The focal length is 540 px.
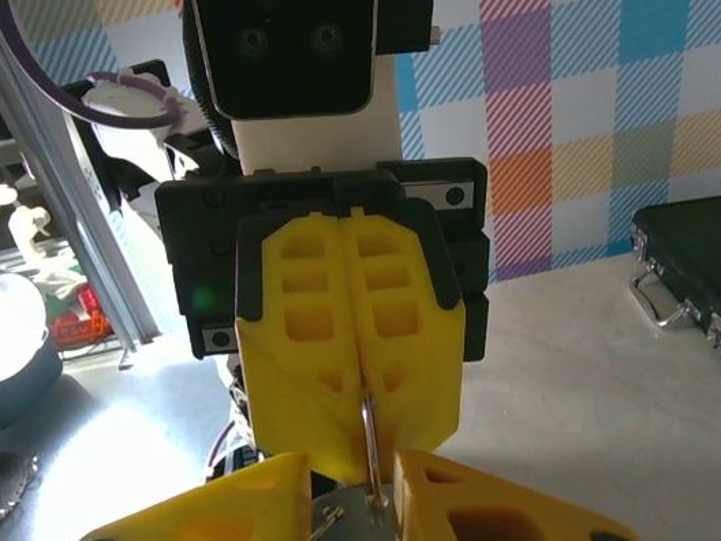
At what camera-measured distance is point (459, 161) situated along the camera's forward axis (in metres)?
0.173

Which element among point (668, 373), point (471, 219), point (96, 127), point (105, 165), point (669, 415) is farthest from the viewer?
point (668, 373)

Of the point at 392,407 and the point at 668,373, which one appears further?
the point at 668,373

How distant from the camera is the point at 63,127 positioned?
25.32 inches

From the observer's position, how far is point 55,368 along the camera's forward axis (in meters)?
0.739

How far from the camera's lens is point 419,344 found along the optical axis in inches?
4.38

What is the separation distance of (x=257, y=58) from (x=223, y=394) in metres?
0.594

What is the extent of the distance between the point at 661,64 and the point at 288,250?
29.65 inches

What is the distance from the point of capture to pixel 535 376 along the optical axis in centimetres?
60.3

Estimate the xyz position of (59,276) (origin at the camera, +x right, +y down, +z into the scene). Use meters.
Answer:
(-0.556, 0.011, 0.967)

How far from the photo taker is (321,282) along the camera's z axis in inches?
4.89

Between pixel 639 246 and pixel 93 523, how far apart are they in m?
0.739

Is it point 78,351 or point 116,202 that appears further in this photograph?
point 78,351

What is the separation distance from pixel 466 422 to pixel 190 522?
1.728ft

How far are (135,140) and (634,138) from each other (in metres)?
0.665

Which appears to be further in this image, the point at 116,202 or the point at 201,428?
the point at 201,428

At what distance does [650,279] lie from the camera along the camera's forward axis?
2.317 ft

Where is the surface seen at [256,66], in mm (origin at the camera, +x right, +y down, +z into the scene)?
(-26, -51, 135)

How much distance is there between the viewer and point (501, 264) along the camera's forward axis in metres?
0.829

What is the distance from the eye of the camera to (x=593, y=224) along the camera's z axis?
2.671 feet

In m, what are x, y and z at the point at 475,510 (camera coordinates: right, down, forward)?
(0.015, 0.032, 0.071)

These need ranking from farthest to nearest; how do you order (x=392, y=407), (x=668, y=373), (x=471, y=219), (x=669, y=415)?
(x=668, y=373) → (x=669, y=415) → (x=471, y=219) → (x=392, y=407)
